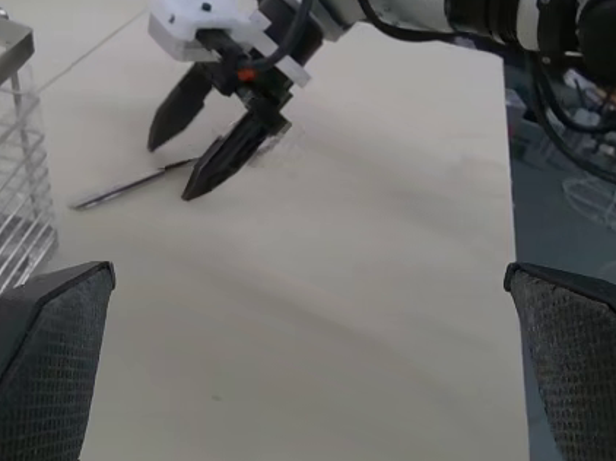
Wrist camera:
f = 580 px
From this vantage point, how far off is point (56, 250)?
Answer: Around 12.7 in
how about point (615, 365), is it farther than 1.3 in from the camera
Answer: Yes
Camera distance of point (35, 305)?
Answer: Around 2.8 in
